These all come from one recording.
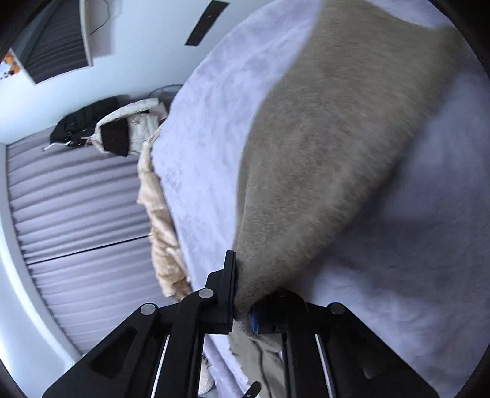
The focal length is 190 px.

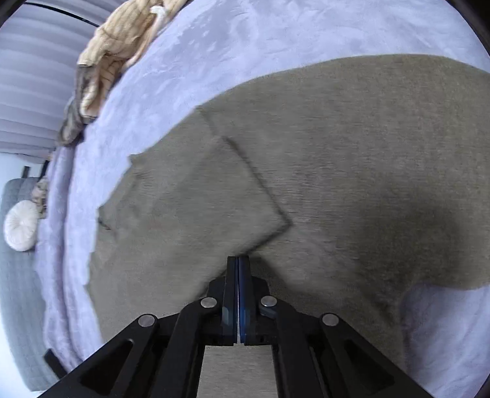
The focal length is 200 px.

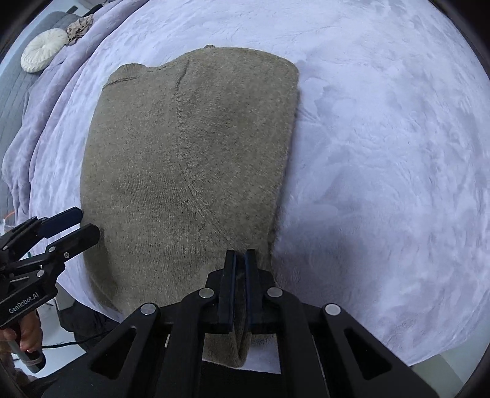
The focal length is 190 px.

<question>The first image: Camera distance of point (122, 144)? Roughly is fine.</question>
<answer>4 ft</answer>
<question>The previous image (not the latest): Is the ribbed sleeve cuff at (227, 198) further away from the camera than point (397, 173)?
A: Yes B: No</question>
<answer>A</answer>
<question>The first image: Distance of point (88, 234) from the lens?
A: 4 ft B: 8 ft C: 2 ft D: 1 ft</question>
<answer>A</answer>
